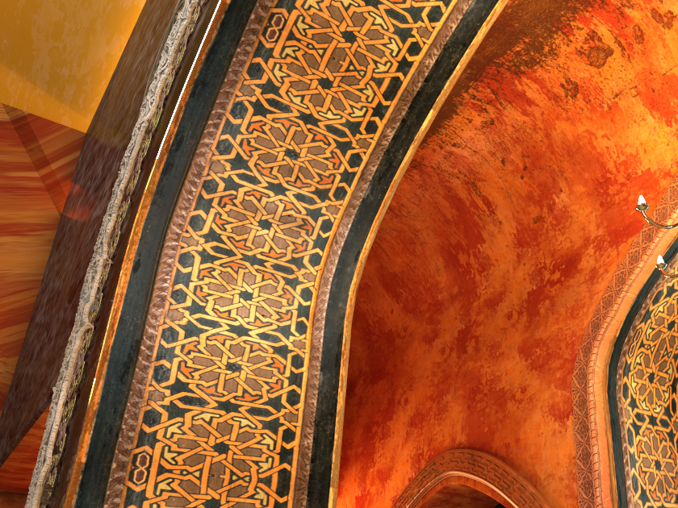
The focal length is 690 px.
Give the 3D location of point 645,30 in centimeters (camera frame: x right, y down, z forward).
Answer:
(205, -157, 456)

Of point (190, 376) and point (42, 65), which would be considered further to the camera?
point (42, 65)

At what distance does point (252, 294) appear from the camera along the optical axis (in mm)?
3730

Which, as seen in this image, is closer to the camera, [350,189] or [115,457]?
[115,457]

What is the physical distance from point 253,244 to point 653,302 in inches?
116

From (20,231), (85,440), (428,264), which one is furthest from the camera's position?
(20,231)

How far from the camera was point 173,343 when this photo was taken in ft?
11.3

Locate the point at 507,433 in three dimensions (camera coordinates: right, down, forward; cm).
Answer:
(138, 149, 550)

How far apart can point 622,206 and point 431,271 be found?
7.77ft

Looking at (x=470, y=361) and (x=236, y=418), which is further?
(x=470, y=361)

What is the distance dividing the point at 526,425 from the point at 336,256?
2.44 metres

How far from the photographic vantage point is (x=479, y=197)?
6.22 meters

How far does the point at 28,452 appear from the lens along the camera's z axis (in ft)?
18.3

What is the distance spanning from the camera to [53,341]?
5139 millimetres

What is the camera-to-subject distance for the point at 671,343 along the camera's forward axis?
16.4 ft

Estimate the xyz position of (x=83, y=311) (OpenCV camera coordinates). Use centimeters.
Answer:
(-106, 26, 335)

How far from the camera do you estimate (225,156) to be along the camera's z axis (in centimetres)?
367

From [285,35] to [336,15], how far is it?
251 mm

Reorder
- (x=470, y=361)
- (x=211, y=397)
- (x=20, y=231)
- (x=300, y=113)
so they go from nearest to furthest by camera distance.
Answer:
(x=211, y=397) < (x=300, y=113) < (x=470, y=361) < (x=20, y=231)

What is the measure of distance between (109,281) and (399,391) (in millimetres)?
4162

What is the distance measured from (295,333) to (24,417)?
8.19 ft

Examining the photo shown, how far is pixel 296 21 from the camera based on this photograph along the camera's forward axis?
345cm

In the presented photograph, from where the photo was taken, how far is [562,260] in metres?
5.53
